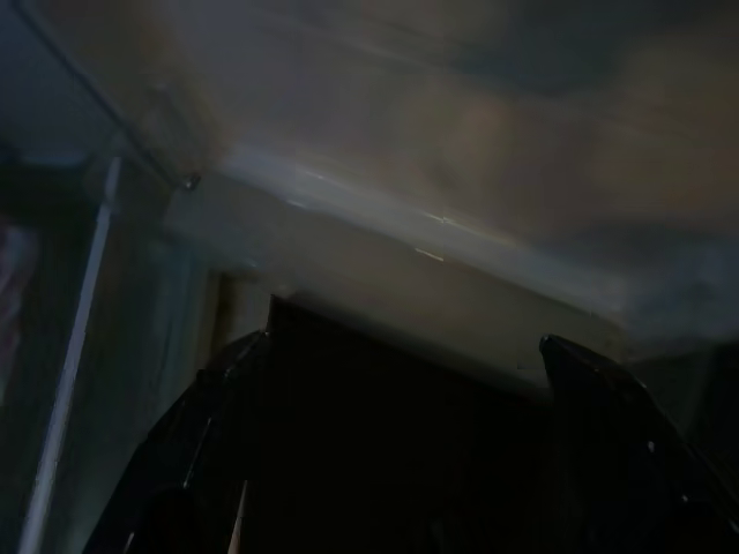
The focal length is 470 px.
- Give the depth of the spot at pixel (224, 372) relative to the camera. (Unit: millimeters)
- 90 millimeters, roughly.
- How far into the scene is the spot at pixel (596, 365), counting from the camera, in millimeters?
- Its depth is about 97 millimeters.
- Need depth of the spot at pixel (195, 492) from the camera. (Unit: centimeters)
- I'd say 7.0 centimeters.
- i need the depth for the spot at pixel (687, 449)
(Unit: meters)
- It's roughly 0.070 meters from the lens.
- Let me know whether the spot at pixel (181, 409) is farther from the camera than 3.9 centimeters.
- yes
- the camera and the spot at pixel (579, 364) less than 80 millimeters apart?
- no
